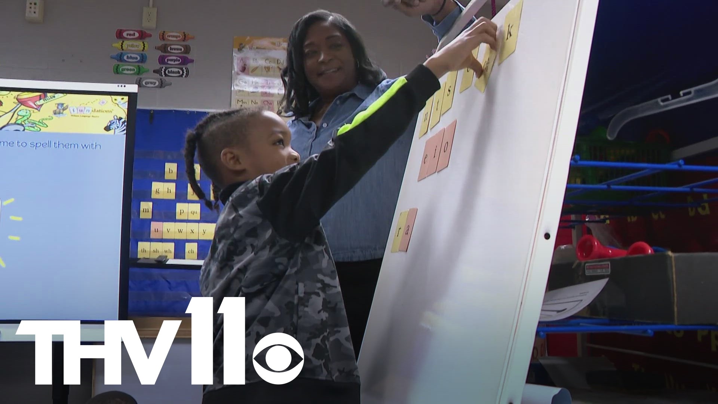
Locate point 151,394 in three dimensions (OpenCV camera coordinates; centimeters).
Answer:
(-77, 72, 197)

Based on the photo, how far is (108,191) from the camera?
5.61 feet

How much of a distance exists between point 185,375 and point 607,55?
183 cm

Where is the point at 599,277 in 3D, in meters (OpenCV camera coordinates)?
(0.32, 0.10, 0.71)

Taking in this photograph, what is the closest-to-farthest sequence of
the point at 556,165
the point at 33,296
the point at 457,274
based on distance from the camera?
the point at 556,165 < the point at 457,274 < the point at 33,296

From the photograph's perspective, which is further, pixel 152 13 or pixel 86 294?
pixel 152 13

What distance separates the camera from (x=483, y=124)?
610 millimetres

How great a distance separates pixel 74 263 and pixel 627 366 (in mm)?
1556

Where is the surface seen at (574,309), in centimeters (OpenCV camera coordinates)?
(24, 12, 58)

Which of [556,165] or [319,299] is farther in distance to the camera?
[319,299]

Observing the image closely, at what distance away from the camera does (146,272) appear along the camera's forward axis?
6.64ft

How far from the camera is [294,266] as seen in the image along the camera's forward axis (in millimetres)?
751

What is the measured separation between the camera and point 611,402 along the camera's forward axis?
62 centimetres

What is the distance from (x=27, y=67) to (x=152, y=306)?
4.05ft

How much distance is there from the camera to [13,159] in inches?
66.4

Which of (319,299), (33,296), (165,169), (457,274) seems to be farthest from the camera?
(165,169)

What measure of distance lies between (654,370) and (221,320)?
0.77 meters

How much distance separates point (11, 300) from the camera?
1.63m

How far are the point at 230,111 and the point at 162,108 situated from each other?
1429mm

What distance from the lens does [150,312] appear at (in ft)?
6.59

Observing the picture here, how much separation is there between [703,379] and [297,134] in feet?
2.75

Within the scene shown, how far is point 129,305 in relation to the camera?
2.02 metres

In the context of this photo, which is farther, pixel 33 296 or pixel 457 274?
pixel 33 296
